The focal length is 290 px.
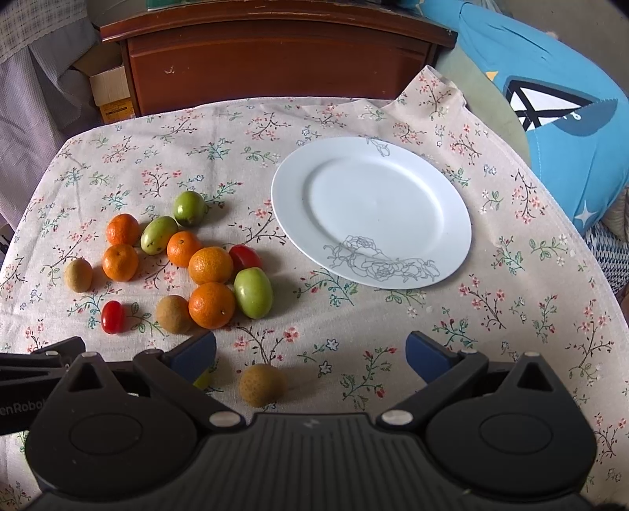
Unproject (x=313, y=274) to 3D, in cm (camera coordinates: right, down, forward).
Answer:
(0.3, 0.8, 23.4)

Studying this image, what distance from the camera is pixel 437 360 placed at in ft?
0.321

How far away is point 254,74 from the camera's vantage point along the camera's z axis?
13.49 inches

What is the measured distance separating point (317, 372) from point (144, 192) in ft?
0.818

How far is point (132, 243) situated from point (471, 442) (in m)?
0.268

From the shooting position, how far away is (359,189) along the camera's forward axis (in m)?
0.293

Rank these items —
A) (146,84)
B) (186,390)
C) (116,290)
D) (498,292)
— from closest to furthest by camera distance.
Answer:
(186,390), (116,290), (498,292), (146,84)

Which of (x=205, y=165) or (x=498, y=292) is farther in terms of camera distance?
(x=205, y=165)

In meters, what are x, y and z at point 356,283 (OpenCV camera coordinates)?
(0.038, 0.016, 0.237)

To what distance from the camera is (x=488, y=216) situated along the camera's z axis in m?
0.294

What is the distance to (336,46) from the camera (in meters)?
0.316

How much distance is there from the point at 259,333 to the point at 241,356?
22mm

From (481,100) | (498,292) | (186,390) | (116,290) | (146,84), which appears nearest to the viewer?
(186,390)

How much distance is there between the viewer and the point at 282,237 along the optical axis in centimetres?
25.6

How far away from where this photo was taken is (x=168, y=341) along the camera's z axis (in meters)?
0.190

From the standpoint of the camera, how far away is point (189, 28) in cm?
26.0

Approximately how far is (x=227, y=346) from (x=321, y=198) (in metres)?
0.164

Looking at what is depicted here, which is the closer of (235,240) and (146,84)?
(235,240)

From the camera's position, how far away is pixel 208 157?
30.5cm

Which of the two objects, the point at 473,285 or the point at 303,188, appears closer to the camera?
the point at 473,285

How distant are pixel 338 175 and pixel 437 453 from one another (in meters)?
0.290

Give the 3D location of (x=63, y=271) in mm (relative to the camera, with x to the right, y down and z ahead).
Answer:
(-240, 7, 208)

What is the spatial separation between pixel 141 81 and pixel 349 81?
0.307m
